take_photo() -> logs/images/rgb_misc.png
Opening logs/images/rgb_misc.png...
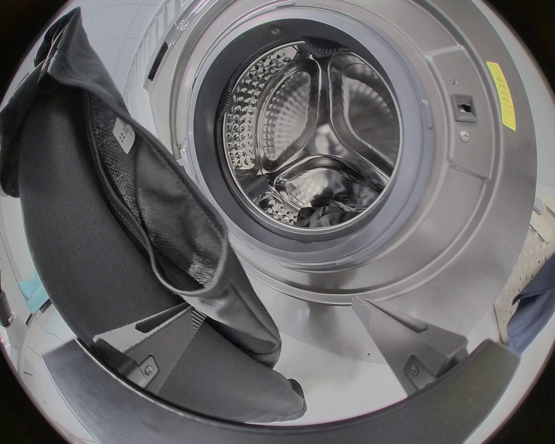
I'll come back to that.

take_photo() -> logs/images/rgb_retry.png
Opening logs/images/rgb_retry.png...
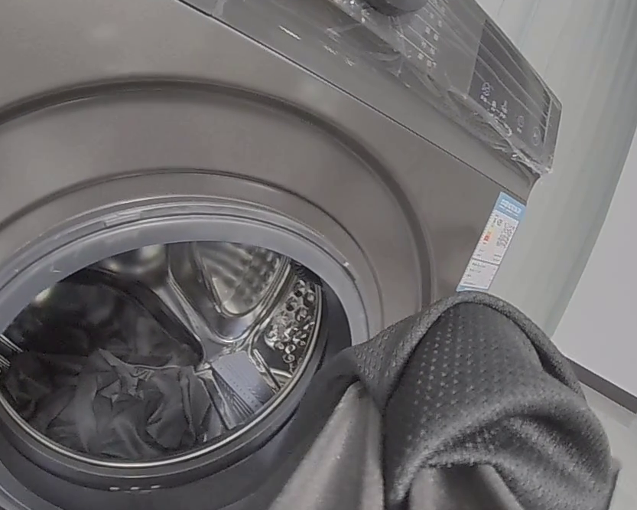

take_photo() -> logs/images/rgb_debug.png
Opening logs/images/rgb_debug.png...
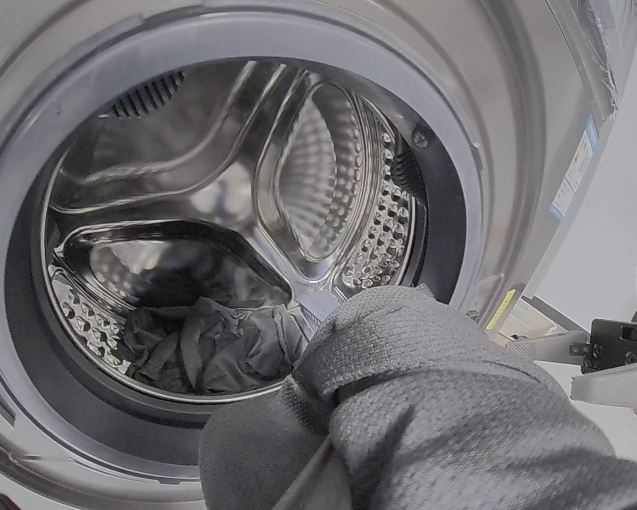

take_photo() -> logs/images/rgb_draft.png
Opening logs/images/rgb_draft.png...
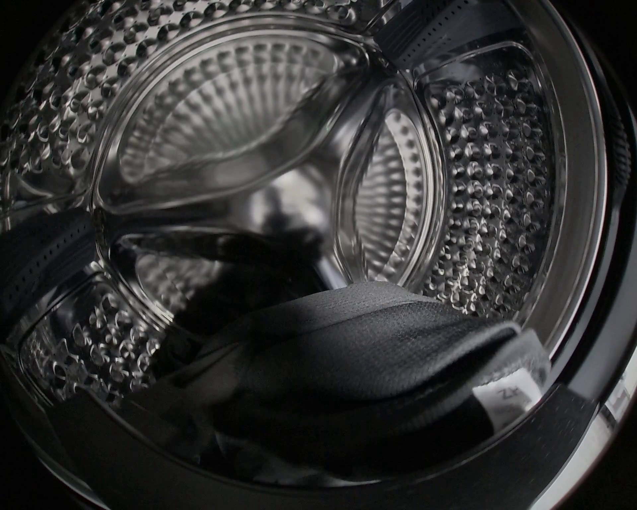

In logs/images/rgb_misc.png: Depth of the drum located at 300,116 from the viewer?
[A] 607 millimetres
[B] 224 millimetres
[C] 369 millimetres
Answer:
C
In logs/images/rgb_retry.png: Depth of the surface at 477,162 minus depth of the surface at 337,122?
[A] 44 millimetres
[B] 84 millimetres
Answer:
B
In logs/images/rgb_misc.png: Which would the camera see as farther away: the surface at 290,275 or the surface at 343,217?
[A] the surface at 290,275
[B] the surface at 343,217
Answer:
B
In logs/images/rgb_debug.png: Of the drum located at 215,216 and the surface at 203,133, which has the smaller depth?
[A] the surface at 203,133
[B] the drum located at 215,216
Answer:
A
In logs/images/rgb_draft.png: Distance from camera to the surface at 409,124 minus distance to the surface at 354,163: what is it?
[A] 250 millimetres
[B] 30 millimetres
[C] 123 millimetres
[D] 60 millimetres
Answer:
B
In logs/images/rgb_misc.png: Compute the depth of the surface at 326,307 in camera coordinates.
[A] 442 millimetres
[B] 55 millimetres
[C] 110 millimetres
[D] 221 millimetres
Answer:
D
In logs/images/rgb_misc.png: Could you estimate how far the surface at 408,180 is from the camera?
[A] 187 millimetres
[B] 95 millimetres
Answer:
B
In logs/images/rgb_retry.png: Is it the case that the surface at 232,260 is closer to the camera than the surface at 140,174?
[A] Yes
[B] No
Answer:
B
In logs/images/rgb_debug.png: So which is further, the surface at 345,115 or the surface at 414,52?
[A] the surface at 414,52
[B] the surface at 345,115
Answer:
B
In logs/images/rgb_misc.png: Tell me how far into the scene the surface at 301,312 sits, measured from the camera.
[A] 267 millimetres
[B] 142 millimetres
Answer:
A
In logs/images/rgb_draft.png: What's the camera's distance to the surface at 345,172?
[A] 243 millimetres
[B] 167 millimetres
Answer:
B
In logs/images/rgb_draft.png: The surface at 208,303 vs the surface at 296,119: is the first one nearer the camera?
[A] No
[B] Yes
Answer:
A
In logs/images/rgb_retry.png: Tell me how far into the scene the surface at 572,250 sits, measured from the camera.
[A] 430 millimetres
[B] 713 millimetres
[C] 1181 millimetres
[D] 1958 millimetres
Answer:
D
